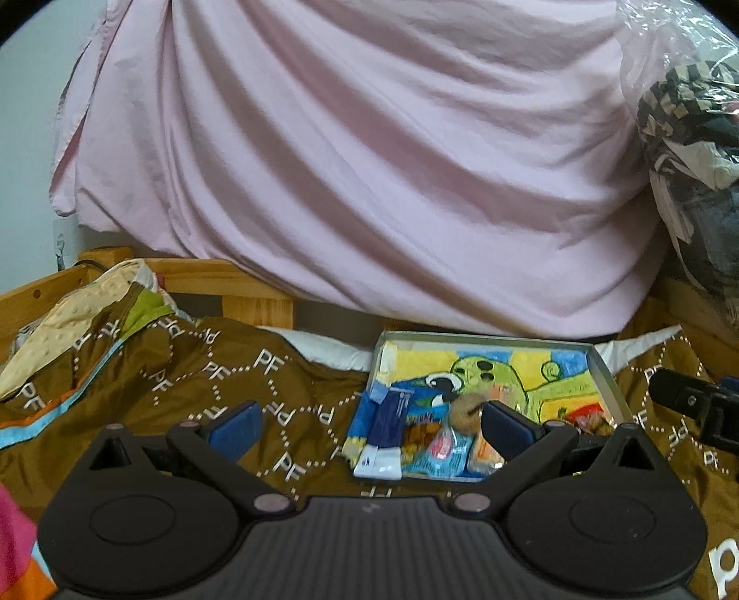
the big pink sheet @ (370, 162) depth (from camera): 47.2 centimeters.
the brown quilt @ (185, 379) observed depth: 36.5 centimeters.
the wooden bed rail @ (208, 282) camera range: 50.9 centimeters.
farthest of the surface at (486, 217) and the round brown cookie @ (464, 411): The surface at (486, 217).
